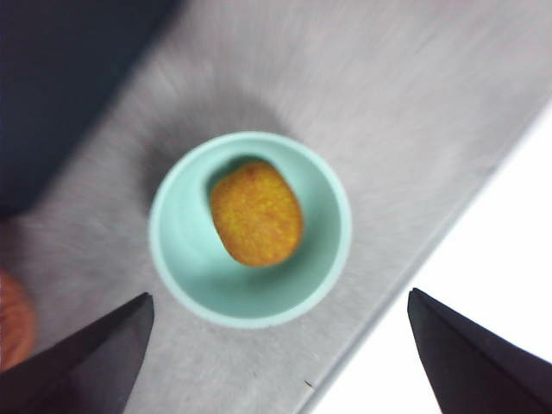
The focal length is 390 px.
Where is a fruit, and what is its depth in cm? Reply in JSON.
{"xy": [255, 210], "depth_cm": 25.0}
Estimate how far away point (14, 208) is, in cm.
26.4
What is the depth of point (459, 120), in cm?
29.4
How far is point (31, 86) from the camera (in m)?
0.252
